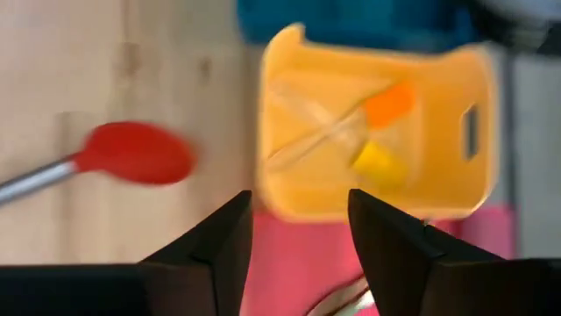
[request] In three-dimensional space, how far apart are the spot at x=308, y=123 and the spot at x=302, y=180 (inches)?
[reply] Approximately 2 in
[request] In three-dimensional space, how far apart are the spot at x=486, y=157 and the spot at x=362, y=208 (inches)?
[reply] Approximately 9 in
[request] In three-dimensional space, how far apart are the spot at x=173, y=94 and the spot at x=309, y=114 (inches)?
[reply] Approximately 5 in
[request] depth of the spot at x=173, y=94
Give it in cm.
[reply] Approximately 27 cm
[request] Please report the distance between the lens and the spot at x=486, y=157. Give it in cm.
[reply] Approximately 25 cm
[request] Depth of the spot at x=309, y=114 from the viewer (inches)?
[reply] Approximately 11 in
